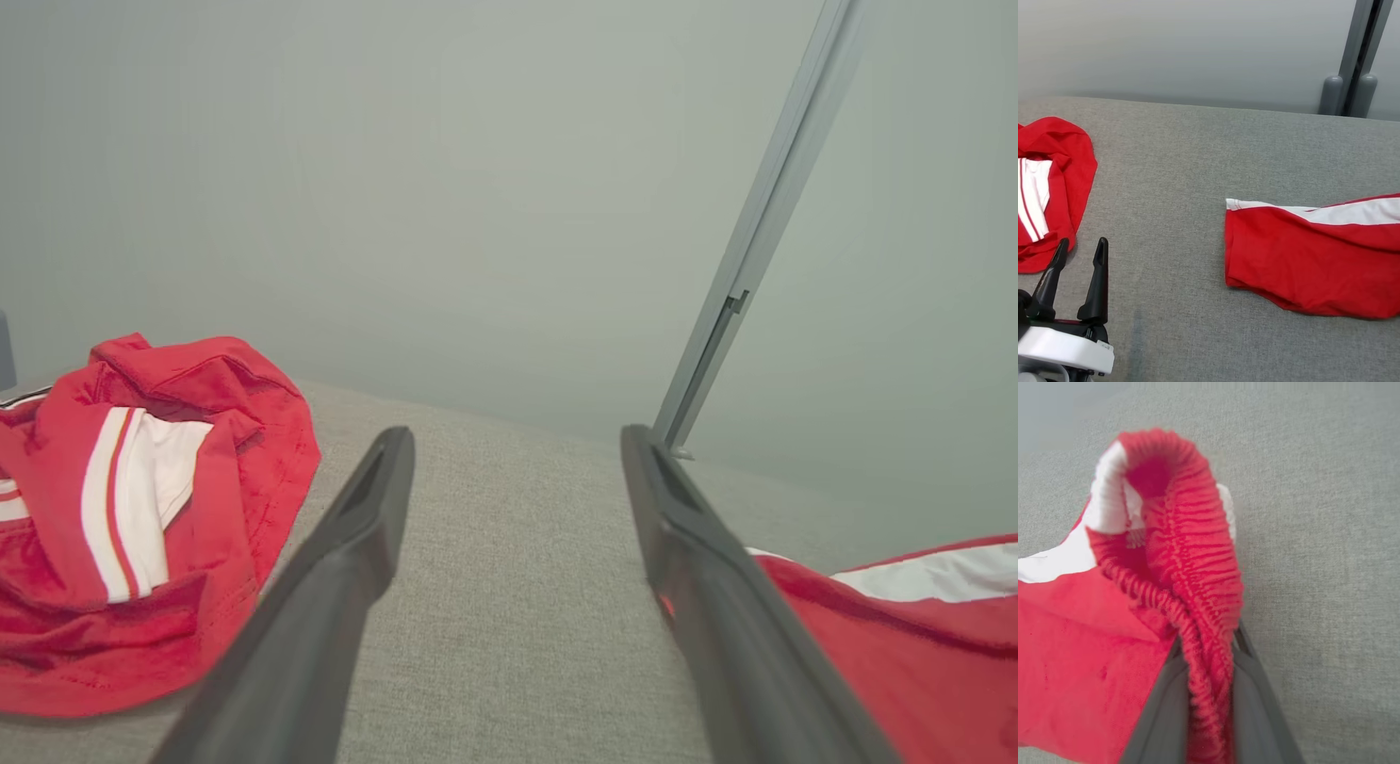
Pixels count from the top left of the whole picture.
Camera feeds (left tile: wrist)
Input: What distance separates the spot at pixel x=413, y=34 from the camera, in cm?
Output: Around 56.8 cm.
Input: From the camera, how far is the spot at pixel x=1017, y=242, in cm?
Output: The depth is 68.1 cm.
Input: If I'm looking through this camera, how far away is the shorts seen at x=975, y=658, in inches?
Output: The depth is 11.0 in.
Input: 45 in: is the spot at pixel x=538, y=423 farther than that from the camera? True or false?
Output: False
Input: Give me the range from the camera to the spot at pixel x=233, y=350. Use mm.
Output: Roughly 341 mm.
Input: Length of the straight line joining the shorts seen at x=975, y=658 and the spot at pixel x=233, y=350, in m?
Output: Best guess: 0.477 m.
